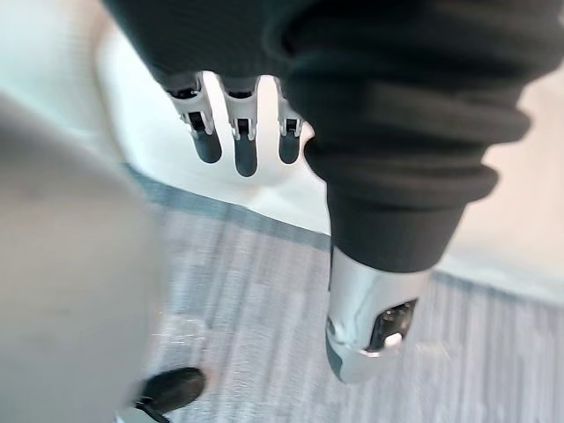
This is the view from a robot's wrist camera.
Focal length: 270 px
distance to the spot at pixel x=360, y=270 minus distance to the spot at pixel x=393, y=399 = -0.69 m.
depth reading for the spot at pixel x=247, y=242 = 0.62 m.
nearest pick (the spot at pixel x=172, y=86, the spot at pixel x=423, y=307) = The spot at pixel x=172, y=86.
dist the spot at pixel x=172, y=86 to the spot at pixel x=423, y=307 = 0.91 m.
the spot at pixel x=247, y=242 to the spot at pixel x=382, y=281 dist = 0.57 m.
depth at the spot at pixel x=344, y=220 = 0.06 m.
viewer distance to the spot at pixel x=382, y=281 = 0.07 m.
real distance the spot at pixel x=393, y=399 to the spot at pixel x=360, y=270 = 0.89 m.
